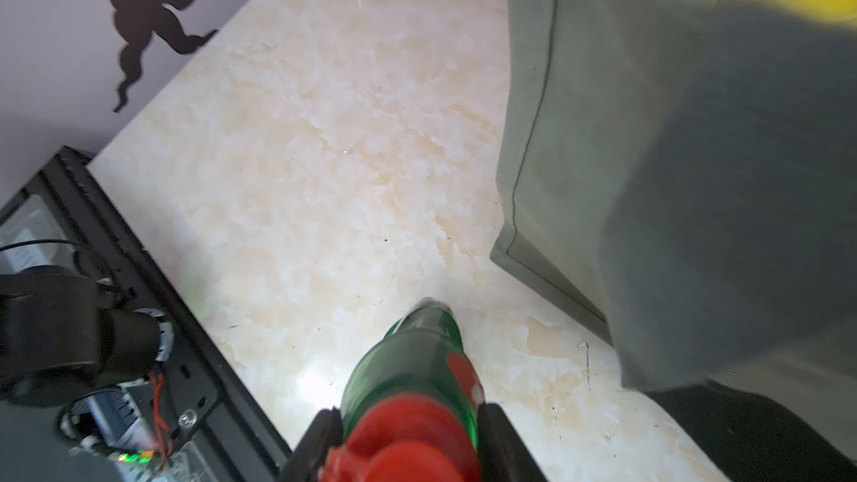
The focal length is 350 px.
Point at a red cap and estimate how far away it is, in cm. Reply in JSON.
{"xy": [400, 480], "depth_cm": 6.2}
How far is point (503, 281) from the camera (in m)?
0.325
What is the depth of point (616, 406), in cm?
28.1
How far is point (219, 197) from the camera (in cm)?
41.3
